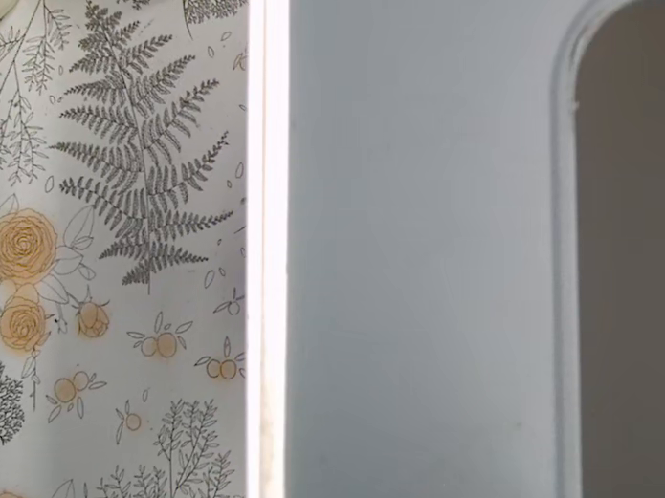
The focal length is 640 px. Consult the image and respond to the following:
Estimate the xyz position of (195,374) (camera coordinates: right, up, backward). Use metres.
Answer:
(-0.073, -0.064, -0.369)

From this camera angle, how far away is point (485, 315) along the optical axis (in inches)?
3.43

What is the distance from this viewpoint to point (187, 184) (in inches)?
14.82

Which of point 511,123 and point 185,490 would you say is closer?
point 511,123

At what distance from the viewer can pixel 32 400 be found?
0.382 metres

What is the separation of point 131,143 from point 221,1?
0.093 m

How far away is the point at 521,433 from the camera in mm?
87

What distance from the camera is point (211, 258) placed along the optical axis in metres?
0.371

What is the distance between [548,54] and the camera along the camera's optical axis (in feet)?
0.282

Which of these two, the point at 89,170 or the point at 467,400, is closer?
the point at 467,400

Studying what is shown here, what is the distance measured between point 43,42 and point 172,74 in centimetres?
8.0

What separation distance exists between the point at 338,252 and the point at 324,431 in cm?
2.3

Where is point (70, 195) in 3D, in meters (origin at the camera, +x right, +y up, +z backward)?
(-0.146, 0.029, -0.387)

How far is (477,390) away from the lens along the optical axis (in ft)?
0.286

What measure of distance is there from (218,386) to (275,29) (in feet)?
0.981

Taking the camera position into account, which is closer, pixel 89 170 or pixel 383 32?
pixel 383 32

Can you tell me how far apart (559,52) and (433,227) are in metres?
0.029

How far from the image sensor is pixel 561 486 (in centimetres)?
8.7

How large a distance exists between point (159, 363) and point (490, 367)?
0.311 metres

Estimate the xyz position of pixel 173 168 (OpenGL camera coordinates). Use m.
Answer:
(-0.088, 0.043, -0.378)

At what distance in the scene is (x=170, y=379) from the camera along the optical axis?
1.217 ft
